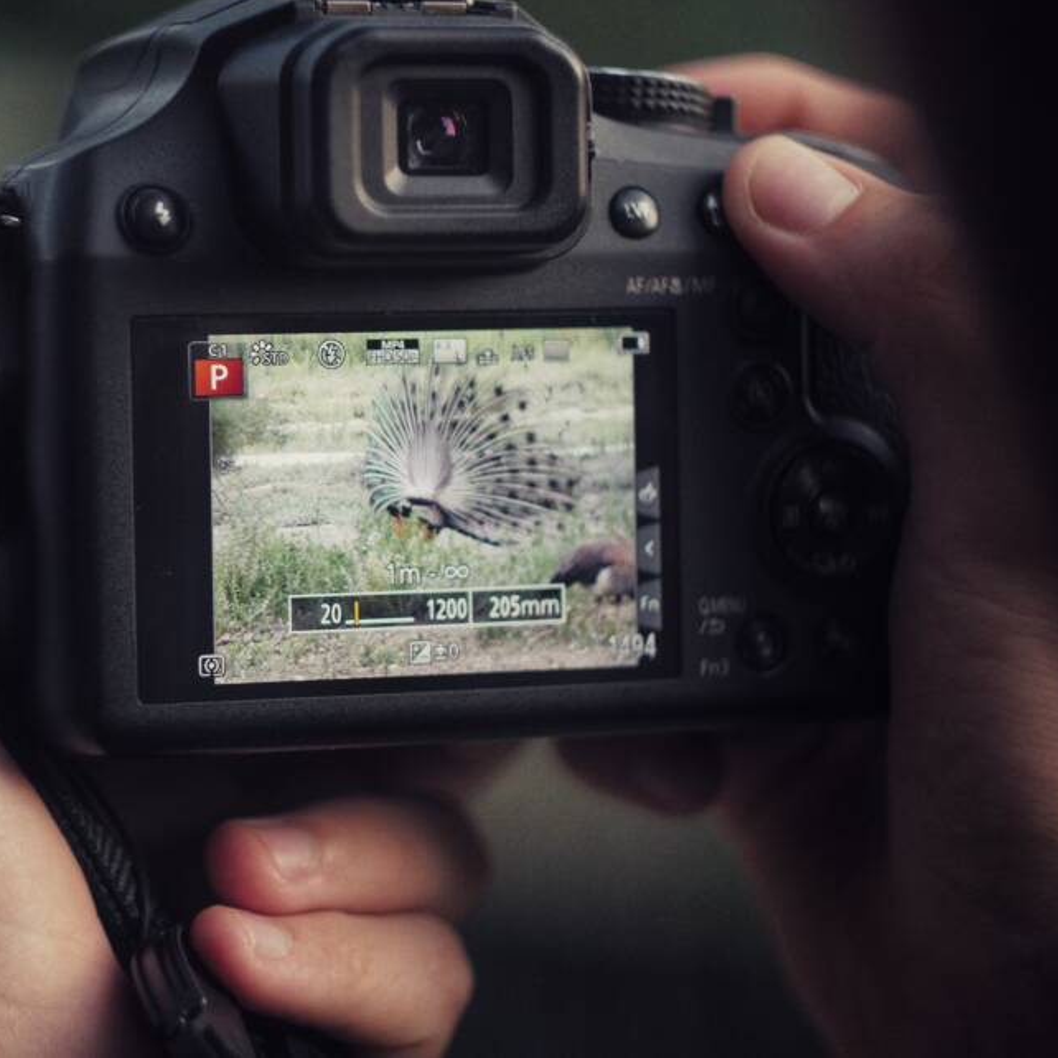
How wide is the camera control dial at pixel (834, 511), so I know how far to open the claw?
A: 3.2 centimeters
B: 1.9 centimeters
B
Could you tell me the width of the camera lcd screen at pixel (434, 503)?
A: 6.0 centimeters
B: 10.4 centimeters
A
Find the depth of the mode dial at pixel (650, 96).
A: 58.7 centimeters
B: 40.8 centimeters
C: 28.4 centimeters
B
Checking: how far is the camera at pixel (409, 396) from my camera right now?
A: 38.3 centimeters
B: 307.9 centimeters
C: 76.7 centimeters
D: 153.7 centimeters
A
